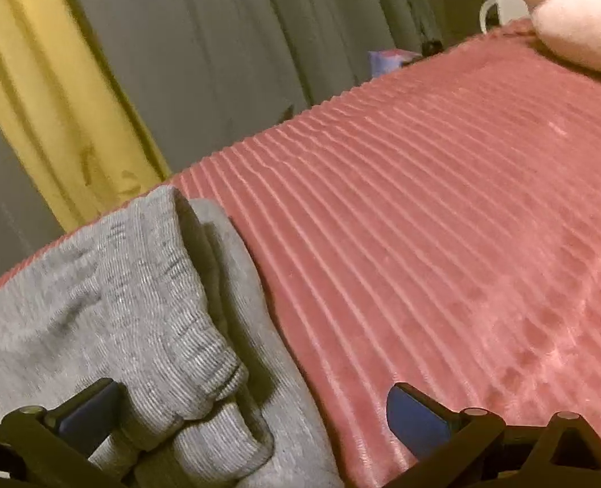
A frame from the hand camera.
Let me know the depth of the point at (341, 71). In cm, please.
107.8 cm
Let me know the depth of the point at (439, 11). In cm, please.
107.6 cm
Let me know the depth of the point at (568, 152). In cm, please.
24.1 cm
